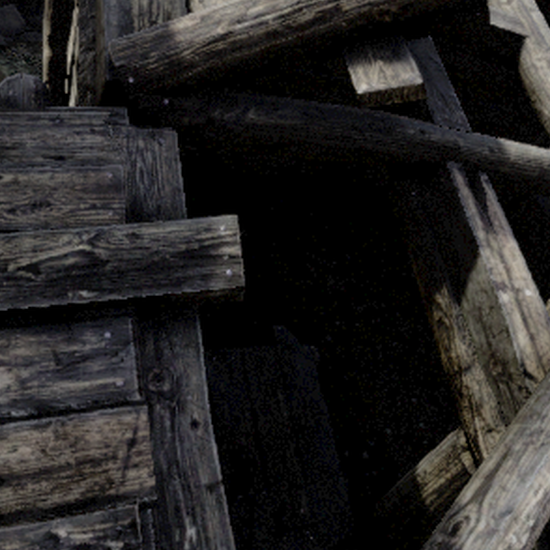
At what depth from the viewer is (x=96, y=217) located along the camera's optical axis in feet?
11.8

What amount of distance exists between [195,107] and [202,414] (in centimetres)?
220

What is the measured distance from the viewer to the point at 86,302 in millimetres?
3189

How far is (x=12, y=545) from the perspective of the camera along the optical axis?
8.10 ft

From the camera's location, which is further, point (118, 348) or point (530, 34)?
point (530, 34)

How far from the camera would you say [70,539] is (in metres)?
2.50

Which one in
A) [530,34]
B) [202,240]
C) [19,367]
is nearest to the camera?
[19,367]

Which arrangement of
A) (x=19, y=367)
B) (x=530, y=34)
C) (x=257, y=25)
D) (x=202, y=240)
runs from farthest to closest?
1. (x=530, y=34)
2. (x=257, y=25)
3. (x=202, y=240)
4. (x=19, y=367)

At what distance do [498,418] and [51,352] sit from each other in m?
2.82

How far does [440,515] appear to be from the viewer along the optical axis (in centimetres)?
467

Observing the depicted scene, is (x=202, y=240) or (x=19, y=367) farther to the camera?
(x=202, y=240)

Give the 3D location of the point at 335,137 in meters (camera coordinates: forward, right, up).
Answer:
(4.67, 0.50, 1.01)

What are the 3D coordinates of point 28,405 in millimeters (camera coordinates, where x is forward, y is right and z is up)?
(2951, -1075, -613)

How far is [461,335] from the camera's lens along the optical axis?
173 inches

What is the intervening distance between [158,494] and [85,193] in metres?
1.76

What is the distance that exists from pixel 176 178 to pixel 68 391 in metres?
1.51

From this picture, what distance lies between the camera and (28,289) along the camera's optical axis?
10.6 ft

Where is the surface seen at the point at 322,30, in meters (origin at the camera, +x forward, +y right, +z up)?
(4.03, 0.35, 1.52)

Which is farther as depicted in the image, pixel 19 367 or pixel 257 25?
pixel 257 25

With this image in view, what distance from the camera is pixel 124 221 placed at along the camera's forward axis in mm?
3597

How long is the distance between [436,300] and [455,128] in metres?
1.52

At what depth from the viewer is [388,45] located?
4.13 m

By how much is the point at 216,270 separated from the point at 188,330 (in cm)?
36
